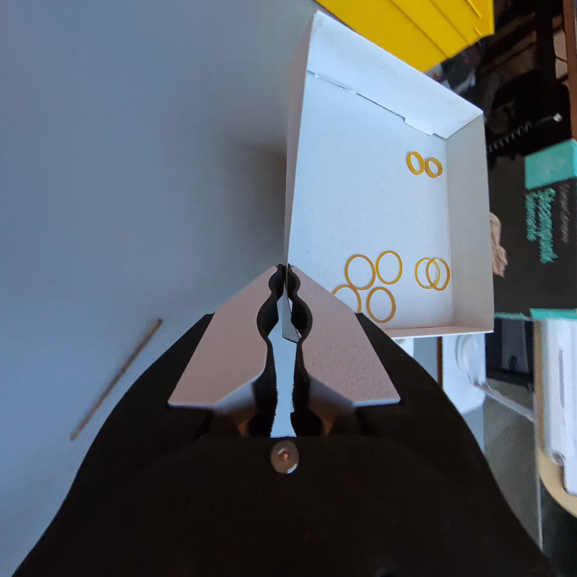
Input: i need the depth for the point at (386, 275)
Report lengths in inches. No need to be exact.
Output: That's 8 inches.
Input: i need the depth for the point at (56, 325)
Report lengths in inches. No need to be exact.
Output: That's 7 inches.
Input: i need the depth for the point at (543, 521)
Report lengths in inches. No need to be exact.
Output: That's 118 inches.
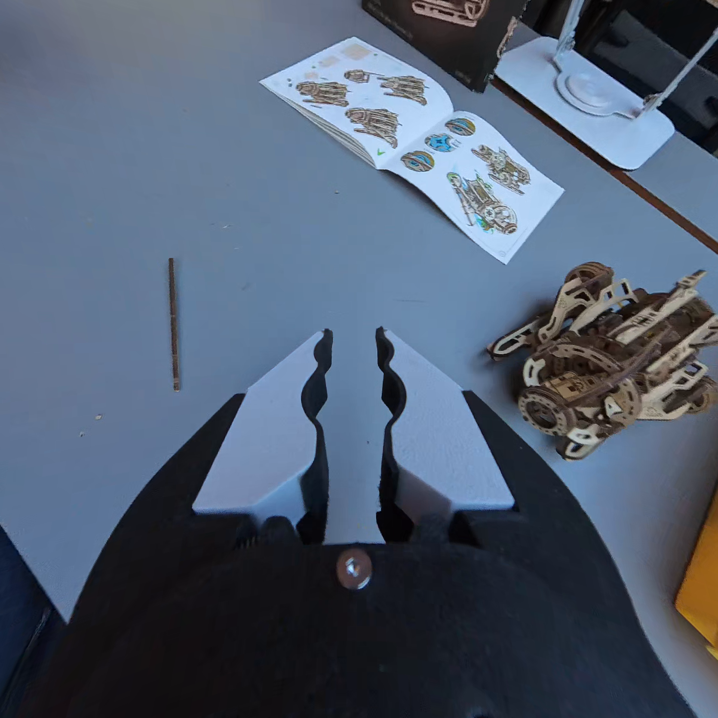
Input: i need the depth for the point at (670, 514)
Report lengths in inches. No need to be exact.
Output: That's 8 inches.
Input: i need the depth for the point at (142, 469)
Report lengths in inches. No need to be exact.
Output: That's 7 inches.
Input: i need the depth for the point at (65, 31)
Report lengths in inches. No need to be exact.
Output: That's 11 inches.
